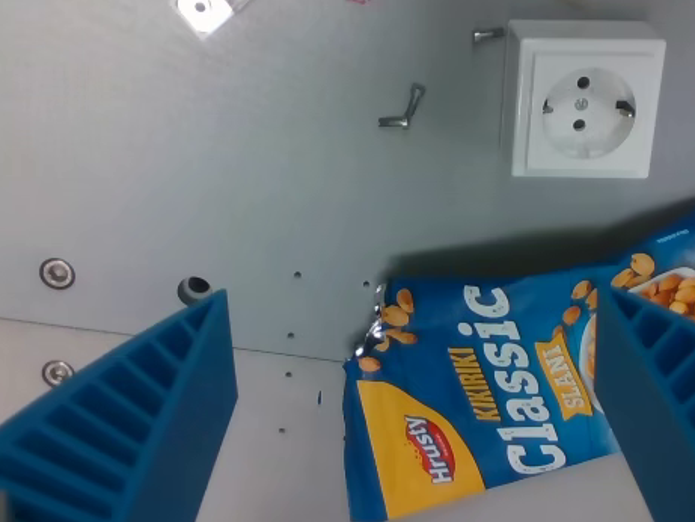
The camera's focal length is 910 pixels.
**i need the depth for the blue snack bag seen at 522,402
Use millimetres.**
About 461 mm.

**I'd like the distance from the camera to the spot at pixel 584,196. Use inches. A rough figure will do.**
About 18 in.

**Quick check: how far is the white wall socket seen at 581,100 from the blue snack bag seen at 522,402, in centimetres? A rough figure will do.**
About 16 cm.

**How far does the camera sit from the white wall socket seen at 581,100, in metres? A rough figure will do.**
About 0.40 m.

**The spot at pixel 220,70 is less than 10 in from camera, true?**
No.

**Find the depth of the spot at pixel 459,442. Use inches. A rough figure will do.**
About 19 in.

